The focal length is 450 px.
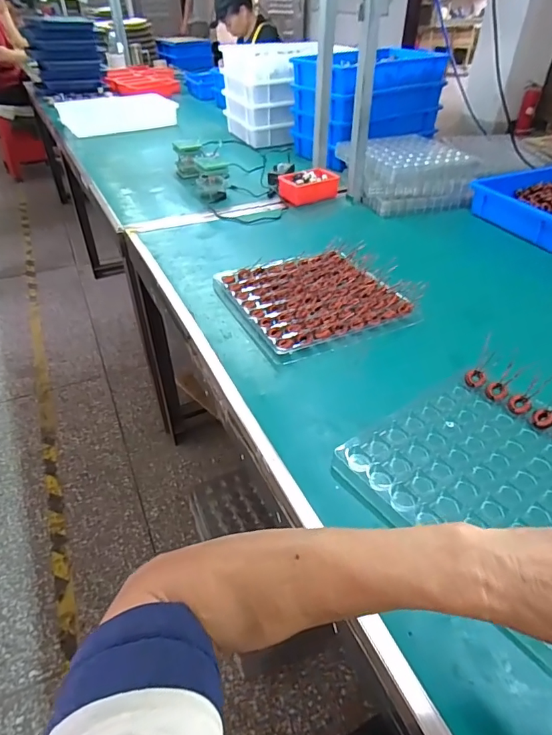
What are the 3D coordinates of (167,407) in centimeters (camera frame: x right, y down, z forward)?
(-34.0, 12.4, 141.5)

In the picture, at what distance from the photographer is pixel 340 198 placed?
1.239 meters

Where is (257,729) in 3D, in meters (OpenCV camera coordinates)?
(-0.039, 0.737, 0.922)

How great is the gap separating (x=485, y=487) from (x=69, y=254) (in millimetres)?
2497

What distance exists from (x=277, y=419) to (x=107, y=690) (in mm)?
424

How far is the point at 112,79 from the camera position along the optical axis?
92.67 inches

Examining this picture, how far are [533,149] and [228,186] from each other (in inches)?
38.72

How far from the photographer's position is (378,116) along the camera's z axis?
142.9cm

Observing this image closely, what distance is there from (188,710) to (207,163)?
1.231 m

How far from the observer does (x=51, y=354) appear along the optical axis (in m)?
1.847

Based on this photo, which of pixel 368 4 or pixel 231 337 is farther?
pixel 368 4

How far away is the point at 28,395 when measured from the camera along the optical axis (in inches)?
65.54

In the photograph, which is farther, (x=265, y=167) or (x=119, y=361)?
(x=119, y=361)

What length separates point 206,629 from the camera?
27.4 cm

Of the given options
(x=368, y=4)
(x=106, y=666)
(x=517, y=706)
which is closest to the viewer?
(x=106, y=666)

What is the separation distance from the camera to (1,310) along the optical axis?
2.103 meters

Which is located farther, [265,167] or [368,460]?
[265,167]

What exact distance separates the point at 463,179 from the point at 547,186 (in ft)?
0.702

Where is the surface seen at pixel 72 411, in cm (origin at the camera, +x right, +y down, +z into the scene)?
(-72.3, 15.5, 161.3)

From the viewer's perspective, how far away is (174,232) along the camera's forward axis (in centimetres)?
109.7

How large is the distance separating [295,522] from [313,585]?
225 millimetres

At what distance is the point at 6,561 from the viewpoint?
1.191 m

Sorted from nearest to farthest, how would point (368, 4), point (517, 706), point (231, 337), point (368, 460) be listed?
point (517, 706)
point (368, 460)
point (231, 337)
point (368, 4)
